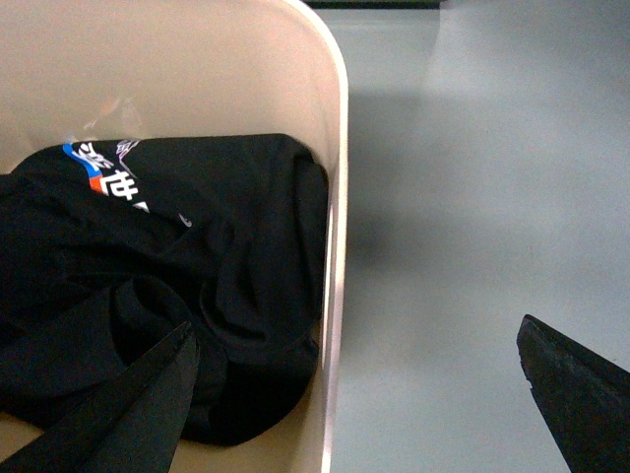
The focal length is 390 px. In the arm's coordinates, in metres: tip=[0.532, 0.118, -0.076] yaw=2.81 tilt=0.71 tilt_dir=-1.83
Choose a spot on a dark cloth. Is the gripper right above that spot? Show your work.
Dark cloth: pixel (132, 238)
Spot straight below the gripper: (343, 324)
Error right in the picture ≈ -0.170 m
Error up in the picture ≈ 0.060 m
Picture right, in the arm's axes = (cos(yaw), sin(yaw)) = (cos(2.81), sin(2.81)) = (-0.946, 0.326)
Picture up, in the arm's axes = (-sin(yaw), cos(yaw)) = (-0.326, -0.946)
Move = error right × picture right + error up × picture up = -0.170 × (-0.946, 0.326) + 0.060 × (-0.326, -0.946) = (0.141, -0.112) m
New position = tip + move = (0.532, 0.118) + (0.141, -0.112) = (0.673, 0.006) m
Length of the move = √(0.141² + (-0.112)²) = 0.180 m
Lined up (within 0.02 m)? 0.180 ≥ 0.02, so no
